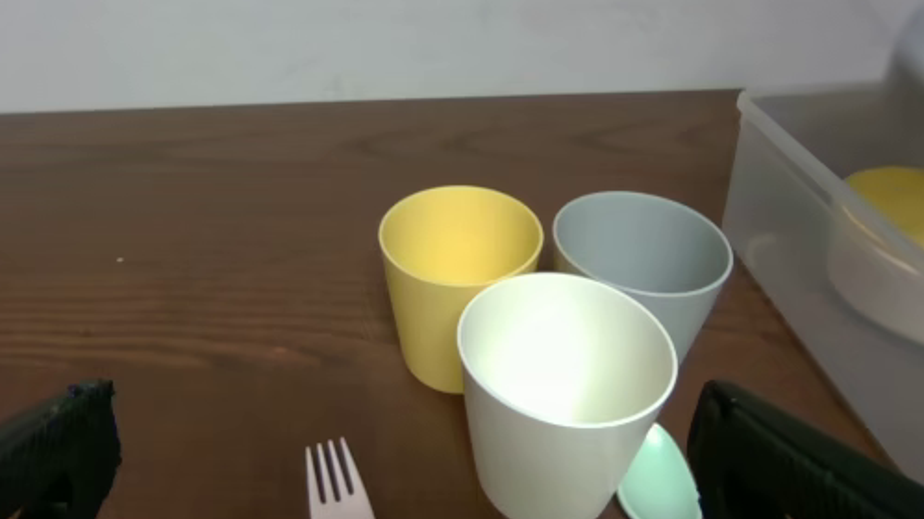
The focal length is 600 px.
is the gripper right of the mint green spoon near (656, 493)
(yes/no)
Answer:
No.
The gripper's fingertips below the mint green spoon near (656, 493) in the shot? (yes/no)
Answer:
No.
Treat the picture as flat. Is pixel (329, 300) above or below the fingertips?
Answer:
Above.
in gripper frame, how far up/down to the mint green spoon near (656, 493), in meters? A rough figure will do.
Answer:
0.14 m down.
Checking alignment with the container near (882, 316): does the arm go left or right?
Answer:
Right.
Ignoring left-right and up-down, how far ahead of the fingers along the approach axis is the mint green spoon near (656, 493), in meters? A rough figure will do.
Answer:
0.10 m.
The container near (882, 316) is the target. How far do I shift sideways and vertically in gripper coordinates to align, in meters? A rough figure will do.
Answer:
0.20 m right, 0.08 m down.
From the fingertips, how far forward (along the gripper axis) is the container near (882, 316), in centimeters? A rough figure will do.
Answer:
13 cm.
